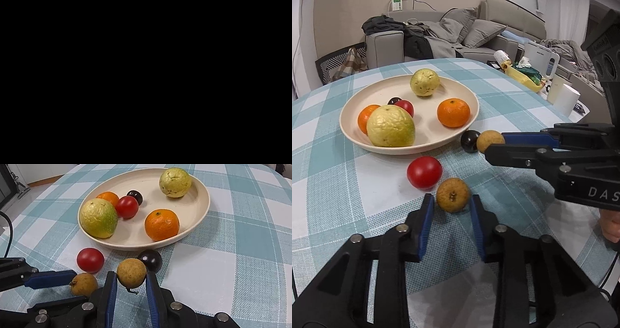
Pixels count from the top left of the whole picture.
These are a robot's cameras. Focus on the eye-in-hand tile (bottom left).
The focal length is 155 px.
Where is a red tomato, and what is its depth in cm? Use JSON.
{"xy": [90, 260], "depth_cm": 16.5}
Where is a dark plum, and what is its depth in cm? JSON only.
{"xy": [150, 260], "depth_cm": 15.2}
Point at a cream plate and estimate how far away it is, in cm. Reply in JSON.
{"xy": [204, 191], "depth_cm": 20.3}
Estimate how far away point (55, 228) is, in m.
0.260
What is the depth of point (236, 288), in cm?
12.6
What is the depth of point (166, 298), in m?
0.087
